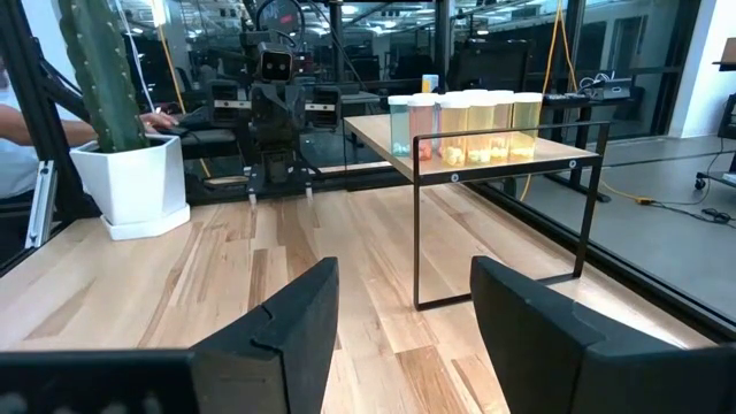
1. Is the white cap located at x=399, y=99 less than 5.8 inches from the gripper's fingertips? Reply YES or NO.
NO
